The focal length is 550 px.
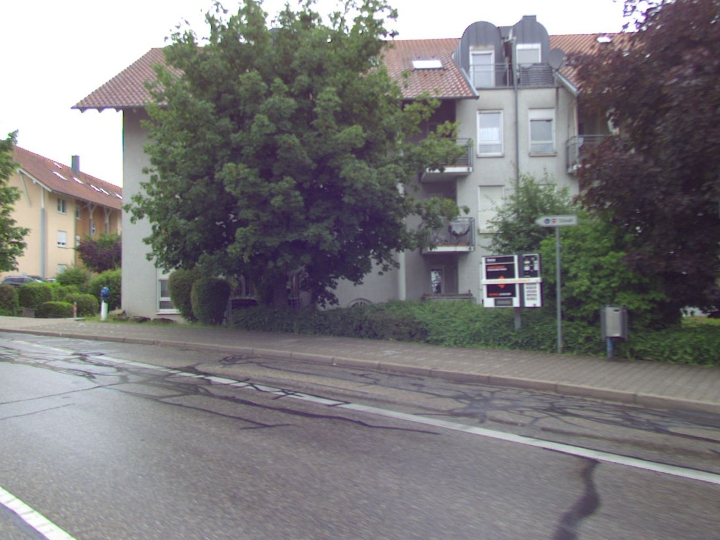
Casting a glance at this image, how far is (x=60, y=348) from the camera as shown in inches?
471

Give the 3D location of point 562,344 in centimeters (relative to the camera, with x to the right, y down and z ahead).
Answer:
(389, 139, 1075)

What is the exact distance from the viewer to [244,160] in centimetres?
1215

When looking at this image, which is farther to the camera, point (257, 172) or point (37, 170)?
point (37, 170)

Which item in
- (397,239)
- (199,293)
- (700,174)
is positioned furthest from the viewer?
(199,293)

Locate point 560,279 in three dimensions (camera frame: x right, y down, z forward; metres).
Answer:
(3.91, 0.17, 10.94)

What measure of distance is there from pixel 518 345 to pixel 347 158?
5.50 metres

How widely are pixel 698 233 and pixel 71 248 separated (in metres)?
48.0

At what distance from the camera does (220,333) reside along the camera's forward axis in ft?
47.0

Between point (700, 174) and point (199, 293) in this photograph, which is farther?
point (199, 293)

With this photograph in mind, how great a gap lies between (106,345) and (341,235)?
20.3 ft

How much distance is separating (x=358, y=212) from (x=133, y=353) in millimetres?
5841

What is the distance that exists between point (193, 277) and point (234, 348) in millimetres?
6470

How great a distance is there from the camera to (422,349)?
1139cm

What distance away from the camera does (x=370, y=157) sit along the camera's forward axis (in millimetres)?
14233

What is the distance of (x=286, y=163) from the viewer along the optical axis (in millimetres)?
11807

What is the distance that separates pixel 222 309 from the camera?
16114 mm

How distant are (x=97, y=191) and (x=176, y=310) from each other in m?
45.1

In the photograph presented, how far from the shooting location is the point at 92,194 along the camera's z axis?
5258cm

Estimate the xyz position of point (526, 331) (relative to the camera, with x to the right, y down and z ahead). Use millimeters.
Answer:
(3311, 1196, 11145)

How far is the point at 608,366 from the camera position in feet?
30.2

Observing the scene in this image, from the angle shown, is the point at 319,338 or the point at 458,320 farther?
the point at 319,338

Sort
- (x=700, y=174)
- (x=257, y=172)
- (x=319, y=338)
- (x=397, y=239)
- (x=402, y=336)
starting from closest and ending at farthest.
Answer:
(x=700, y=174) → (x=257, y=172) → (x=402, y=336) → (x=319, y=338) → (x=397, y=239)
